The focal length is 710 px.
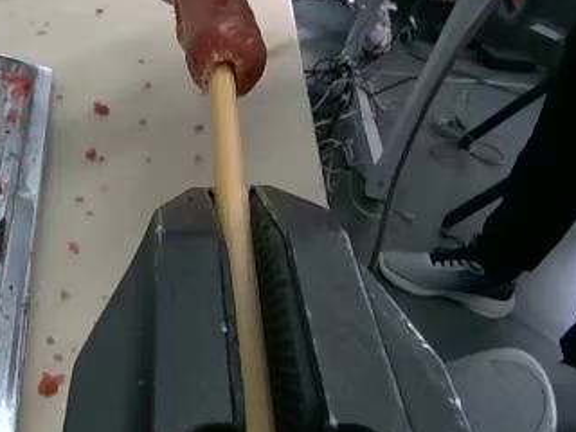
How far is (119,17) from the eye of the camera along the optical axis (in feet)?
1.29

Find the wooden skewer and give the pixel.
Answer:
[236,276]

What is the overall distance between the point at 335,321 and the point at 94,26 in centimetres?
34.5

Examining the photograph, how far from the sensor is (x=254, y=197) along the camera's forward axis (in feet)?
0.31

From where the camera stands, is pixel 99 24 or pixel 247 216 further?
pixel 99 24

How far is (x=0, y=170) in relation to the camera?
249mm

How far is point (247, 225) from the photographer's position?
0.304ft

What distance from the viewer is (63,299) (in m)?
0.21

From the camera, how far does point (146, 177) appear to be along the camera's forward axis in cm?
27.7

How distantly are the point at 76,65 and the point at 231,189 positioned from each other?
0.26 m

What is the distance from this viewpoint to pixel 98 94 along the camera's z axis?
12.52 inches

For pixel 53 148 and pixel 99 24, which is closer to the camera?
pixel 53 148

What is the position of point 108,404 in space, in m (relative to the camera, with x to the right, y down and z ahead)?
(-0.016, 0.017, 0.062)

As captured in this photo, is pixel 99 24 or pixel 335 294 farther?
pixel 99 24

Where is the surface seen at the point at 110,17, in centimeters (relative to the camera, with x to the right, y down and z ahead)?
(-10.1, -11.4, 38.9)

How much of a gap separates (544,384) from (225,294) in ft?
1.23

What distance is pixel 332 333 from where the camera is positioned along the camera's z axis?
0.222 ft

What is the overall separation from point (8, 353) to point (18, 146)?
104 millimetres
